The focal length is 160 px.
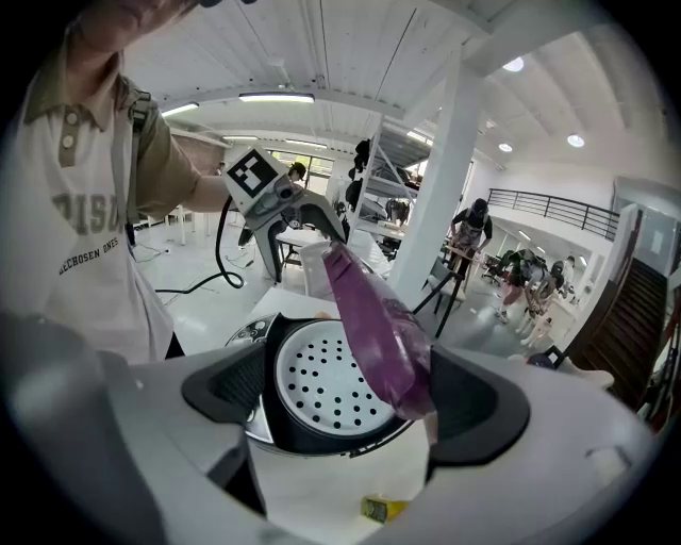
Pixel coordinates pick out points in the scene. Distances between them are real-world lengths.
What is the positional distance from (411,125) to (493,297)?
3.840m

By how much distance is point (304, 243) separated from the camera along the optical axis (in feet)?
5.791

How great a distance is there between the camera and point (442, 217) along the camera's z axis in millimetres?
1038

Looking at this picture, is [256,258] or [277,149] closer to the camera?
[256,258]

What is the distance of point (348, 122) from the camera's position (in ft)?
8.988

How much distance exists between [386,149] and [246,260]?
2482 millimetres

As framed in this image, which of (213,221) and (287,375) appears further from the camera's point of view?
(213,221)

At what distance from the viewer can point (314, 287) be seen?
1.022m

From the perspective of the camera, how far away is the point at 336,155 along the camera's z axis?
4.944 m

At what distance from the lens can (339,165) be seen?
5133 millimetres

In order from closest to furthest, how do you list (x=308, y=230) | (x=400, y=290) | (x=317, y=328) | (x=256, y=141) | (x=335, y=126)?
(x=317, y=328), (x=400, y=290), (x=308, y=230), (x=335, y=126), (x=256, y=141)

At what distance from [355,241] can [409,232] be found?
125.6cm

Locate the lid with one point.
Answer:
(377, 319)

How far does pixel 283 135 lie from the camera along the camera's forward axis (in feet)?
11.995

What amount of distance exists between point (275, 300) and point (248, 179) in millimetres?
557

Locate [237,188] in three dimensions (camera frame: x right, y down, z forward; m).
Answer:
(-0.141, -0.104, 0.173)

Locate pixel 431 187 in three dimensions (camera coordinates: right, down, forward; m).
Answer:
(0.595, -0.563, 0.970)

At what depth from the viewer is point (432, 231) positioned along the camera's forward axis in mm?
1084
